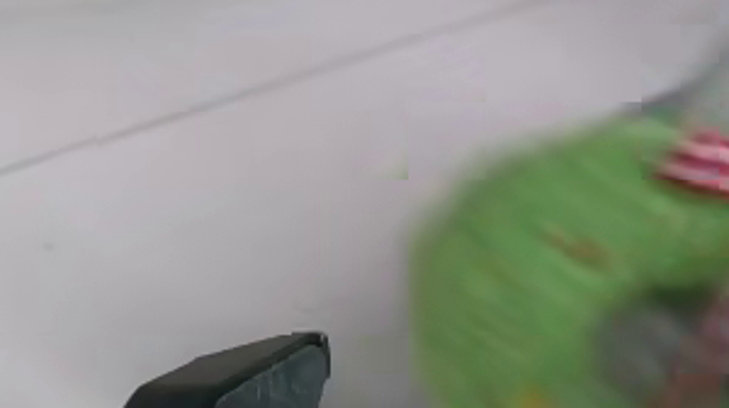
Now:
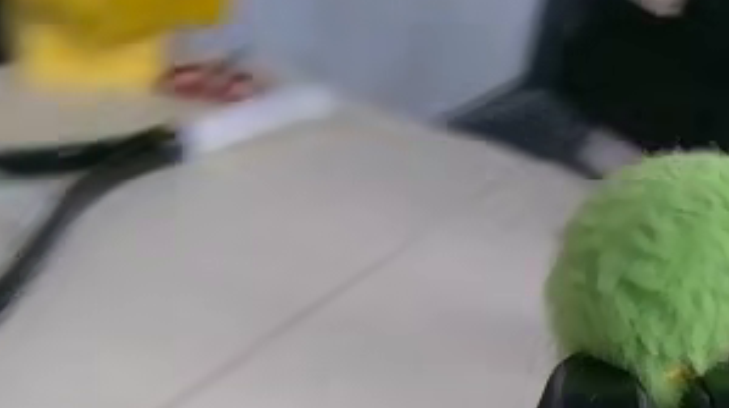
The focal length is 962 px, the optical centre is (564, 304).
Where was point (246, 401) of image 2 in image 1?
[536, 30]
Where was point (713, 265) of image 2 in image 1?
moved
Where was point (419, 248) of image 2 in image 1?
out of view
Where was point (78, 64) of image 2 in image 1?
out of view
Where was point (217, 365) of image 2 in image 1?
out of view
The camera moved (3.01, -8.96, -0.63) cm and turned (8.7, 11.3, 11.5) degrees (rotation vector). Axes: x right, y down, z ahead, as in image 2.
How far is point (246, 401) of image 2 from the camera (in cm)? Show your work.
Same point in image 1: (536, 30)
Lens distortion: small
Corrected for the turn = (536, 30) rotated by (-8.7, -11.3, -11.5) degrees = (307, 206)
Shift in y = 206 − 401 = -195 px
Pixels from centre = 206 − 304 = -98 px
Depth = (focal length × move down − pixels from centre × move ahead) / shift = (962 × (-8.96) − (-98) × (-0.63)) / (-195) = (-8619.52 − 61.74) / (-195) = -8681.26 / (-195) = 44.5 cm
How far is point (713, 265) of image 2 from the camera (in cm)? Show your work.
Same point in image 1: it moved, so can't triangulate
Depth by eye ≈ 9.3 cm
